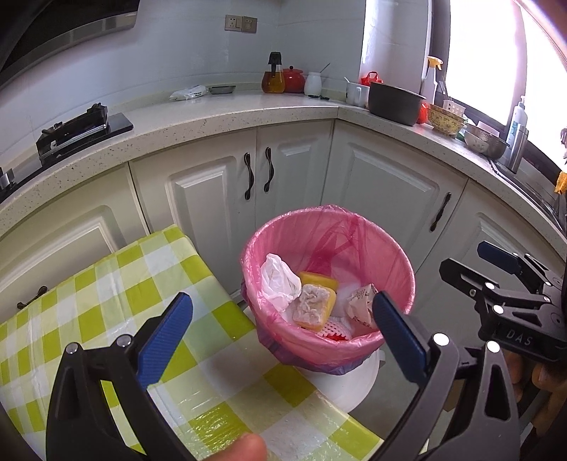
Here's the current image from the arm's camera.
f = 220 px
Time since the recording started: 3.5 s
- Which of these two is further from the camera: point (379, 303), the L-shaped counter @ (220, 113)?
- The L-shaped counter @ (220, 113)
- Which of point (123, 272) and the green-checked cloth @ (106, 301) is the camera farther from?
- Point (123, 272)
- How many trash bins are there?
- One
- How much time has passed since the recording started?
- 3.5 s
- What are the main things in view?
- A lined bin with trash in it, a checkered tablecloth, white cabinets, a speckled countertop, a stove, a large dark pot, a spray bottle and a window.
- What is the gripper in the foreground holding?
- Nothing
- closer to camera: the pink bag liner @ (354, 220) or the crumpled white bag @ (278, 279)?
- The crumpled white bag
- How far apart are the pink bag liner @ (354, 220) and the L-shaped counter @ (220, 113) in real space, point to point? Report lengths in m. Round it.
- 0.32 meters
